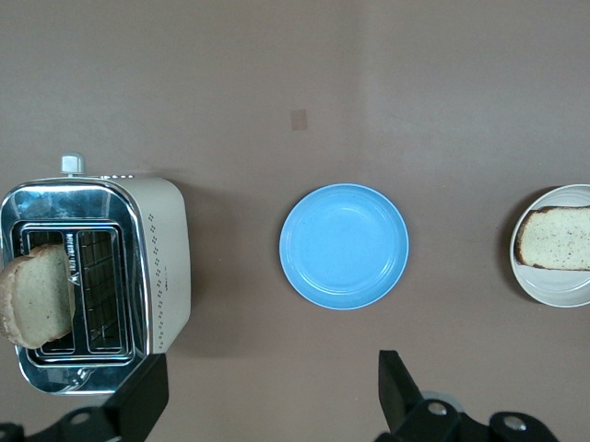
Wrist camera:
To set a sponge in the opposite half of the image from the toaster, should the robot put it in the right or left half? Right
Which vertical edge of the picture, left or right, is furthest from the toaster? Right
